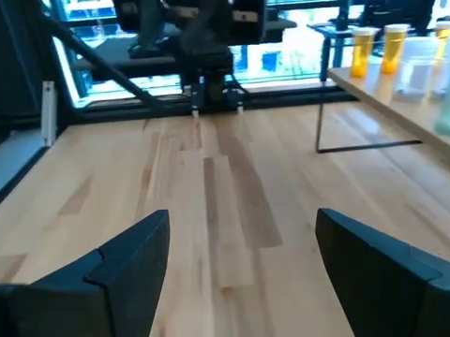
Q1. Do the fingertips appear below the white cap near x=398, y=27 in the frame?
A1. yes

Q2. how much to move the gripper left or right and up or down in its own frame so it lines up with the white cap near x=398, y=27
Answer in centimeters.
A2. right 22.6 cm, up 9.1 cm

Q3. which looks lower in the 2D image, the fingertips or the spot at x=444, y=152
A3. the fingertips

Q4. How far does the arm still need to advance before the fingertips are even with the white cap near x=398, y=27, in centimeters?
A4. 34.1 cm

